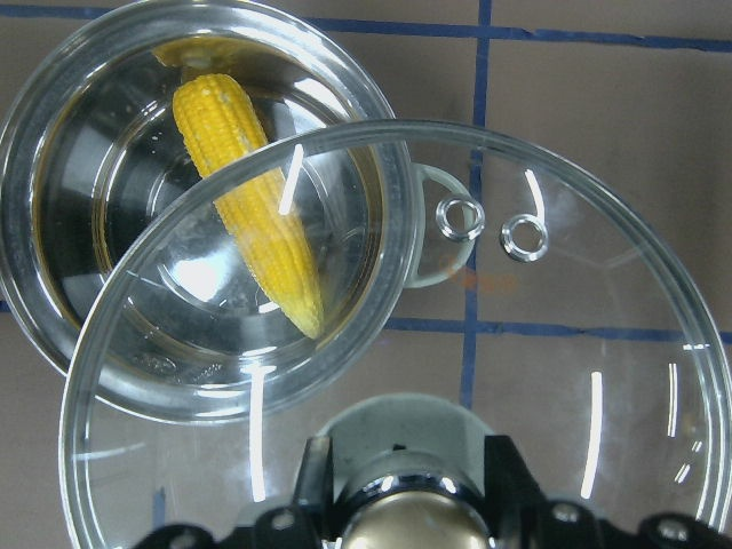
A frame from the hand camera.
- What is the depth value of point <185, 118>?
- 334 mm
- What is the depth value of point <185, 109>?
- 333 mm
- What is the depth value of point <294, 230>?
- 328 mm
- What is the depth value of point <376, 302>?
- 305 mm
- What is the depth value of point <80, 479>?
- 187 mm
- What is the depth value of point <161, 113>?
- 365 mm
